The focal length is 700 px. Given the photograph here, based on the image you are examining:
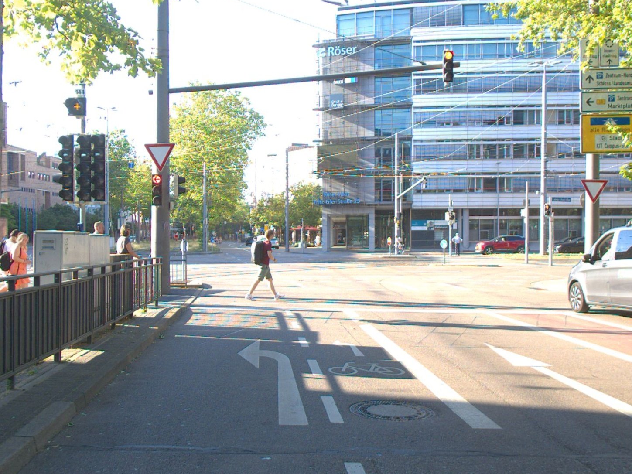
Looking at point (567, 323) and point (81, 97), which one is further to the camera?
point (81, 97)

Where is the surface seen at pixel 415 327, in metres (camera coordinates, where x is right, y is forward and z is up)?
(1.76, 12.64, -1.53)

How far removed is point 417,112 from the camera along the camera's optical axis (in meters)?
73.3

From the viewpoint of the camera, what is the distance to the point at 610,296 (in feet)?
48.5

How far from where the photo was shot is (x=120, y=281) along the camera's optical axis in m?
11.0

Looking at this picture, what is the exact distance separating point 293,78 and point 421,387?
1324 cm

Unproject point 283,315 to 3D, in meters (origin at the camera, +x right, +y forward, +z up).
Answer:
(-0.65, 13.90, -1.49)

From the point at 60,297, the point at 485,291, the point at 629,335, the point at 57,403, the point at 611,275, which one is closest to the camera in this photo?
the point at 57,403

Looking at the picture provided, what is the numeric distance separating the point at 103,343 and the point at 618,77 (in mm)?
19521

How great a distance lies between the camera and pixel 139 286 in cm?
1263

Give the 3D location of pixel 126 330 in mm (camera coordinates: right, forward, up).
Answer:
(-2870, 10546, -1348)

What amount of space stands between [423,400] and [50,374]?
3.76 metres

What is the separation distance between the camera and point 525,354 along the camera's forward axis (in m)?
9.76

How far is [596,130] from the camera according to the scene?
22.9 metres

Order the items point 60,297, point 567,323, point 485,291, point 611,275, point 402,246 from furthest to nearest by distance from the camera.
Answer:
point 402,246 → point 485,291 → point 611,275 → point 567,323 → point 60,297

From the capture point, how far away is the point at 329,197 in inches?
2974

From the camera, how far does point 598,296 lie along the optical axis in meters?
15.2

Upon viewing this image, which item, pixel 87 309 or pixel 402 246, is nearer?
pixel 87 309

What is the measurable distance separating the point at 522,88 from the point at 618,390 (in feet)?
228

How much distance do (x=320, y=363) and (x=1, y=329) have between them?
12.9 ft

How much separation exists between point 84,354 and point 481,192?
67.7 m

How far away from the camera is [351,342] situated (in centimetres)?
1047

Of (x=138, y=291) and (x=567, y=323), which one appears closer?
(x=138, y=291)
